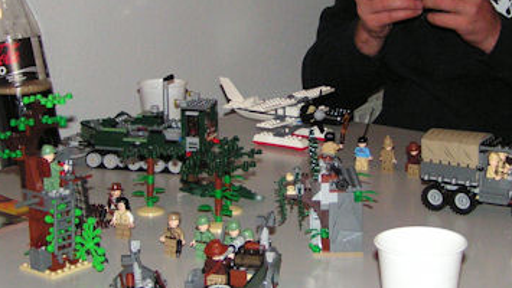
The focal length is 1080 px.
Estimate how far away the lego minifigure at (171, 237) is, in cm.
103.3
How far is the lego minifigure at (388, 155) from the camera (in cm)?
132.8
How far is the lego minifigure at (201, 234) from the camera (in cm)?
104.5
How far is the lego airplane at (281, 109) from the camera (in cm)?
149.1
